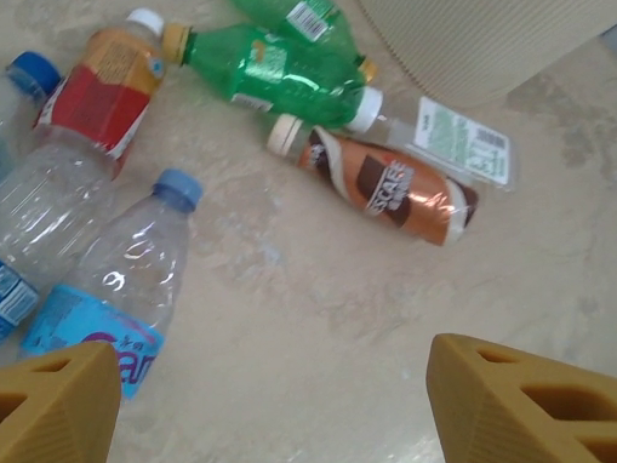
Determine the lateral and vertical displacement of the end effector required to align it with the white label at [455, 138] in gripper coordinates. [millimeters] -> Right 160 mm, down 70 mm
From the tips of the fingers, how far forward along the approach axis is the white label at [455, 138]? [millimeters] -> 313 mm
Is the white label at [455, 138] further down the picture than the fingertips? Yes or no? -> No
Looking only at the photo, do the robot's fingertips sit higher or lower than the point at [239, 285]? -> Lower
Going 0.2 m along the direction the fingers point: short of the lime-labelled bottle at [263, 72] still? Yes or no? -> Yes
